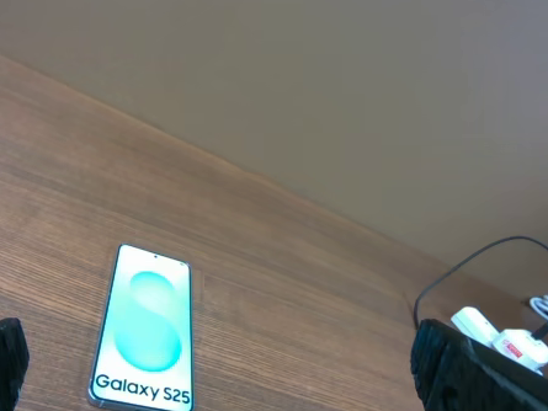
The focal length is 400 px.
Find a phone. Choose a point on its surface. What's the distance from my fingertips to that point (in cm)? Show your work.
Where the fingertips would meet: at (220, 339), depth ~ 9.5 cm
Phone: at (143, 367), depth ~ 26.9 cm
Ahead = object depth - fingertip depth = 26.9 - 9.5 = 17.4 cm
Right of the fingertips ~ -5.4 cm
Down from the fingertips ~ 8.1 cm
Straight-line distance = sqrt(ahead**2 + right**2 + down**2) = sqrt(17.4**2 + (-5.4)**2 + 8.1**2) = 19.9 cm
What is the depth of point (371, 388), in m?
0.377
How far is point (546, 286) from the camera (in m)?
0.782
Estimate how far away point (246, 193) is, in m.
0.578
